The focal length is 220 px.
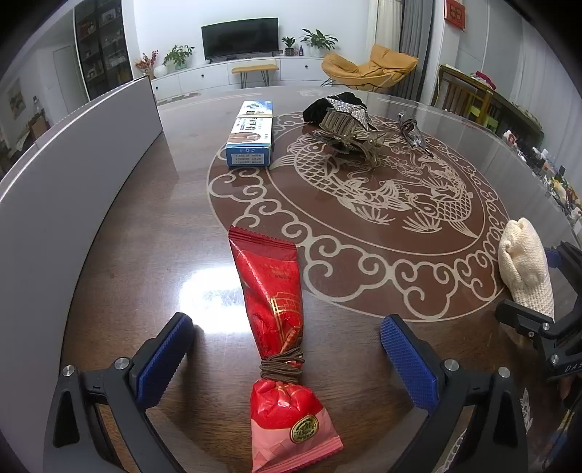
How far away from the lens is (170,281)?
13.2 cm

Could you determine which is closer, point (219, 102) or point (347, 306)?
point (347, 306)

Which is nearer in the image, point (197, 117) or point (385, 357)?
point (385, 357)

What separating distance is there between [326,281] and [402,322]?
0.173 ft

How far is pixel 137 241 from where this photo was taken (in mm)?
152

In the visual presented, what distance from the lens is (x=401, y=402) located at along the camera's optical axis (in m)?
0.09

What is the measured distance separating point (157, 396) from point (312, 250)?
0.12 metres

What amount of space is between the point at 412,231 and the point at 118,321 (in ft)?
0.74

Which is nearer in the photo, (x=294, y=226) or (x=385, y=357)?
(x=385, y=357)

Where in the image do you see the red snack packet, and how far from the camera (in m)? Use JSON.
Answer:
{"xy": [280, 328], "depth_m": 0.095}

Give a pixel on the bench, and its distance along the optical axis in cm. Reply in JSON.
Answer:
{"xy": [254, 69], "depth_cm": 179.5}

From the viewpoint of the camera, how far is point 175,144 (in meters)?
0.25

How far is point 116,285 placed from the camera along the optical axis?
5.06 inches

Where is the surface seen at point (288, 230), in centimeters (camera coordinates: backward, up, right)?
(-15.6, 1.4, 0.1)

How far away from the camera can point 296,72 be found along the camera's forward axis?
2010 millimetres

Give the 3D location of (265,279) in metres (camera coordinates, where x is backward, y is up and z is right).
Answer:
(-0.109, -0.015, -0.010)

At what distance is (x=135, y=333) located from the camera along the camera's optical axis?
110mm

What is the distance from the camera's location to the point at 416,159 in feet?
0.74
